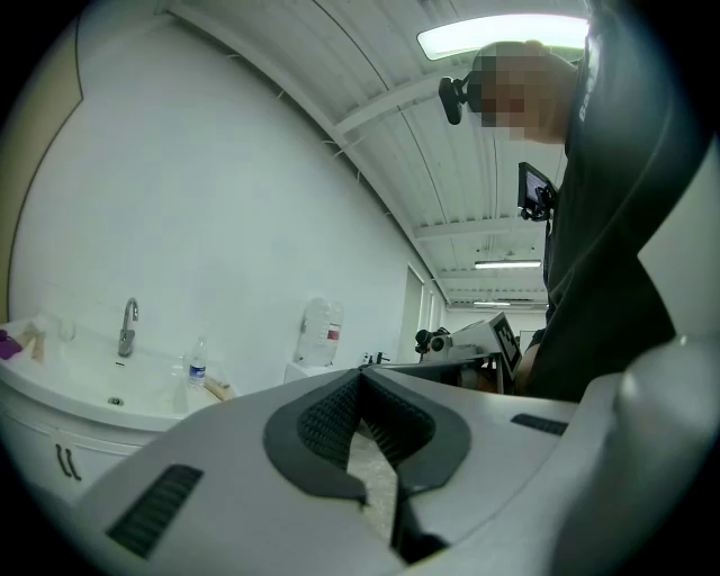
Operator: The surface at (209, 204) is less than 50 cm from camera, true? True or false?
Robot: False.
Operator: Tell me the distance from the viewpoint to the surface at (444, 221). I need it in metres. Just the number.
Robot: 2.332
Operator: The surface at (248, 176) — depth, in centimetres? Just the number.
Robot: 83.1
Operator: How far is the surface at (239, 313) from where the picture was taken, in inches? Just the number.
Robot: 32.5
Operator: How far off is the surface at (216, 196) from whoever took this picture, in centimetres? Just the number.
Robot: 70.1
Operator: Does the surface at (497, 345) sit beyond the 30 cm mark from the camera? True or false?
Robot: False.
